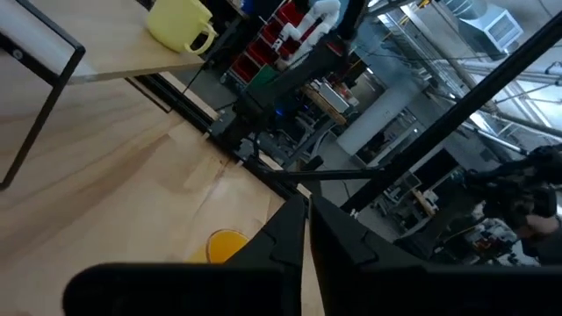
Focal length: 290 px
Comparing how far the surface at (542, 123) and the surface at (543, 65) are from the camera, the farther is the surface at (542, 123).
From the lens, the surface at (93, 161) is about 15.5 inches away.
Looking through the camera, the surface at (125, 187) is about 15.8 inches away.
